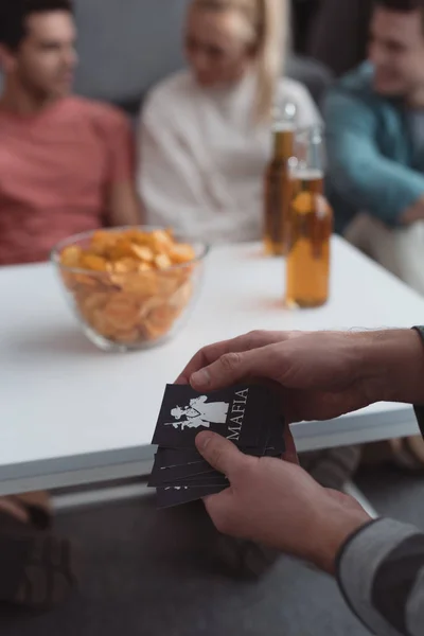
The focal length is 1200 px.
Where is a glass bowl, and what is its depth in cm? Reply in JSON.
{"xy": [130, 295], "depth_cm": 139.6}
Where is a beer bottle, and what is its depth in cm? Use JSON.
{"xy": [310, 227], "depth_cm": 152.7}
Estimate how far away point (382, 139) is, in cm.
225.9
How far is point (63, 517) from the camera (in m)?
1.925
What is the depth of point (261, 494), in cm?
107.2
